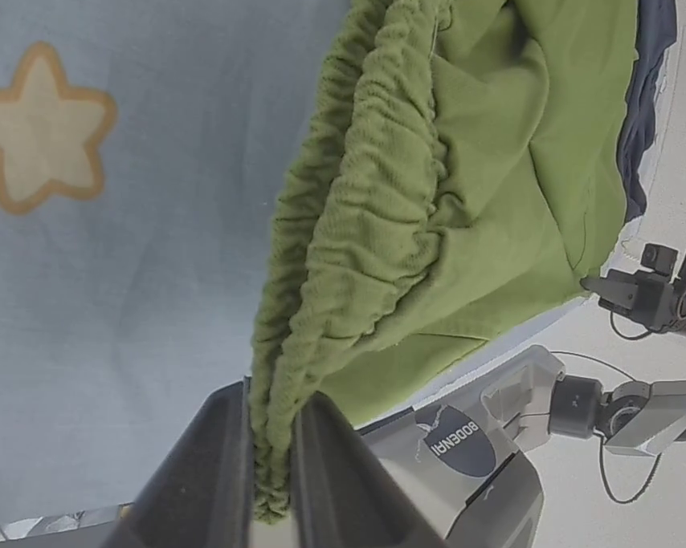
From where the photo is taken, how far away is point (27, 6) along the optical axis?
0.06m

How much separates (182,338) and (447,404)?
30.2 cm

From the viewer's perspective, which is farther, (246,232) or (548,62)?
(548,62)

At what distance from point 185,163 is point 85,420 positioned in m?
0.09

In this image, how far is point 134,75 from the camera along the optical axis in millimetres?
83

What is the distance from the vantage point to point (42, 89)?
6.9 cm

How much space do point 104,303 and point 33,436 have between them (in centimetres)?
4.8

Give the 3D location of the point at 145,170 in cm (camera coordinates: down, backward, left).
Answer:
(-2.5, -9.6, 5.0)

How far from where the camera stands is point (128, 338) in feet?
0.37

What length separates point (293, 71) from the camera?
11.5 cm

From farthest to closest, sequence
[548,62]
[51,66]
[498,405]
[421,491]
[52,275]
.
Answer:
[498,405] > [421,491] > [548,62] > [52,275] > [51,66]

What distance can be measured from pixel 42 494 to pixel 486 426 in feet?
1.15

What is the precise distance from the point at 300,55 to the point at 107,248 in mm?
80

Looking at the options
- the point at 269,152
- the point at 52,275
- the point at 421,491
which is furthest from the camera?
the point at 421,491

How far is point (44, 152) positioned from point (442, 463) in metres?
0.32

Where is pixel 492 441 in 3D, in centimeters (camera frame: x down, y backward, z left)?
(14.7, -35.9, -13.0)

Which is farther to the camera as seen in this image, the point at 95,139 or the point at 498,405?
the point at 498,405

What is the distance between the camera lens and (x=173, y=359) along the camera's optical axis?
0.426 ft

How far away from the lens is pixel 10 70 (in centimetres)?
6.2

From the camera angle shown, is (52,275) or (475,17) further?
(475,17)

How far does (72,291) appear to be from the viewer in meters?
0.10

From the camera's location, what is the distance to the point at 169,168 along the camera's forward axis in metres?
0.10

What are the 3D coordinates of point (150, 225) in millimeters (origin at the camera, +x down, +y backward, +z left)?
(-12, -104, 51)
